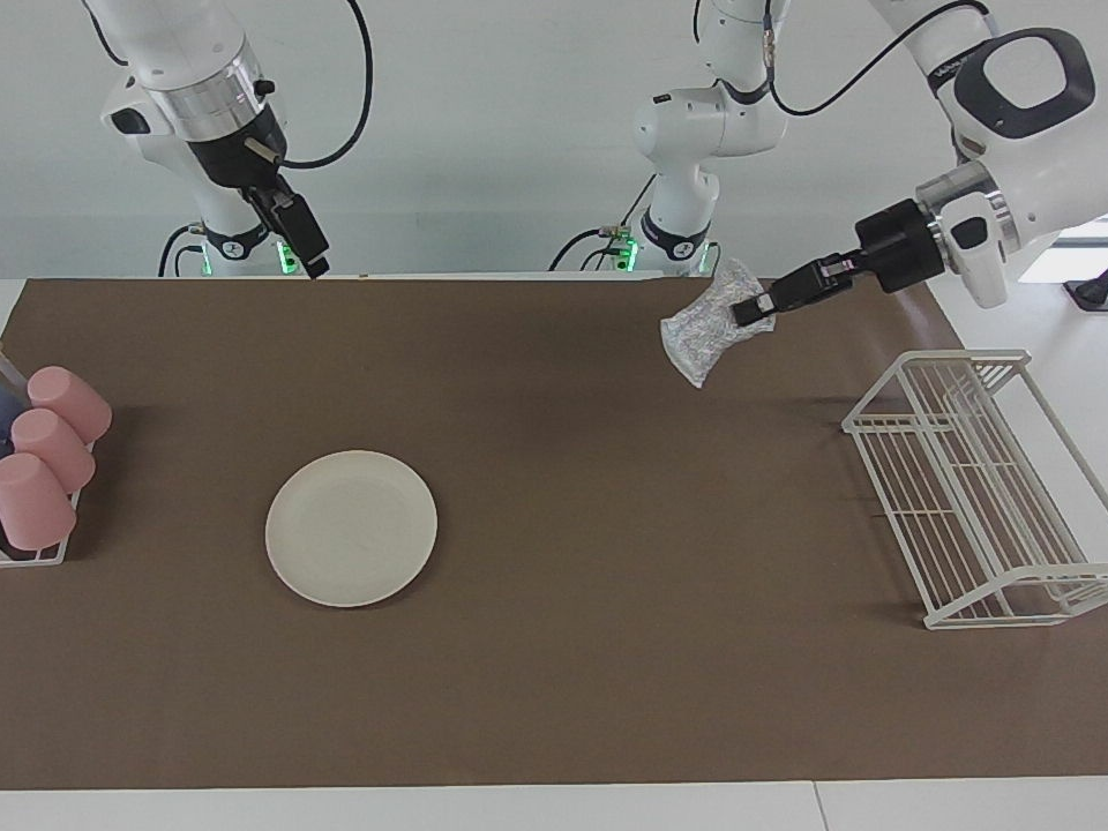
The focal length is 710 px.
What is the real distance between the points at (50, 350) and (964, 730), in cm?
136.9
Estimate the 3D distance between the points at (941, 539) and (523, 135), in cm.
125.0
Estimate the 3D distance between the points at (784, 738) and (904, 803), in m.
0.134
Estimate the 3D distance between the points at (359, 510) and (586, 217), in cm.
127.7
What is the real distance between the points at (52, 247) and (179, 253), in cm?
77.7
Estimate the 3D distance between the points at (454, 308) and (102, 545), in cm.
64.3
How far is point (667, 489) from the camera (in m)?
1.008
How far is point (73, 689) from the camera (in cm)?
83.6
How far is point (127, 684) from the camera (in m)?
0.839
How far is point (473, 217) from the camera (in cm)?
193.1
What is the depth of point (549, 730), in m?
0.819
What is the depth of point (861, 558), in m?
0.948
